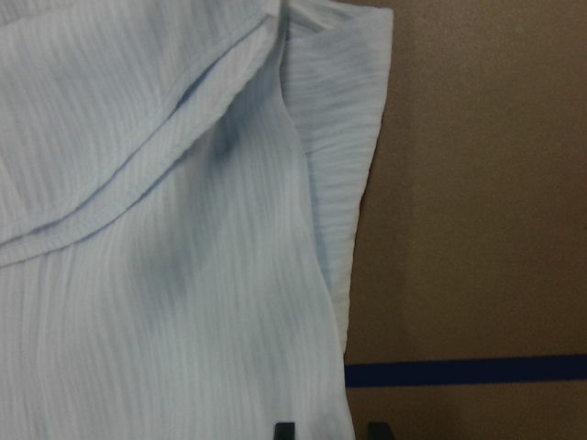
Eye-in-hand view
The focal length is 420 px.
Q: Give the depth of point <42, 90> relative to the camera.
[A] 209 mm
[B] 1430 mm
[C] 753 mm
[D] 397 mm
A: [A] 209 mm
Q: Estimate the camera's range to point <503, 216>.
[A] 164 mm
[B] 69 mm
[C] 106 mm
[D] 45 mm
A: [A] 164 mm
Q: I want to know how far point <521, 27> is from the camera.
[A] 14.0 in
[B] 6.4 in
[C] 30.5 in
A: [B] 6.4 in
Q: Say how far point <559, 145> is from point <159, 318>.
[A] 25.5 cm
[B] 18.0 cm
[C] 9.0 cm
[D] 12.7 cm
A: [B] 18.0 cm
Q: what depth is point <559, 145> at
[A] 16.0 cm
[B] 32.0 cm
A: [A] 16.0 cm
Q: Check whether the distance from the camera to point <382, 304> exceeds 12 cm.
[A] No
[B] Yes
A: [B] Yes
